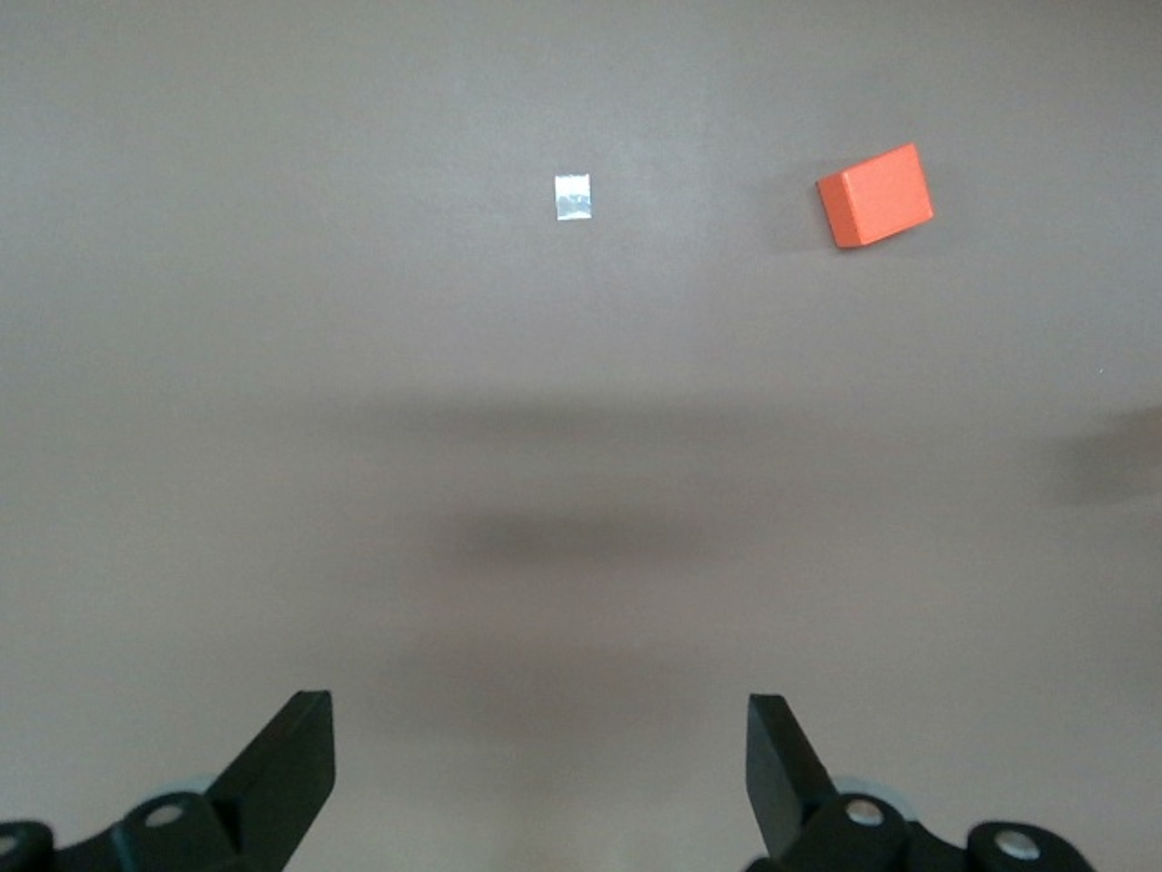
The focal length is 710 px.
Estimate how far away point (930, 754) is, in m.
0.594
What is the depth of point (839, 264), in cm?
50.3
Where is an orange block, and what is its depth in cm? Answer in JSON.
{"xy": [877, 198], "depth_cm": 44.8}
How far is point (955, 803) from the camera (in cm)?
60.4
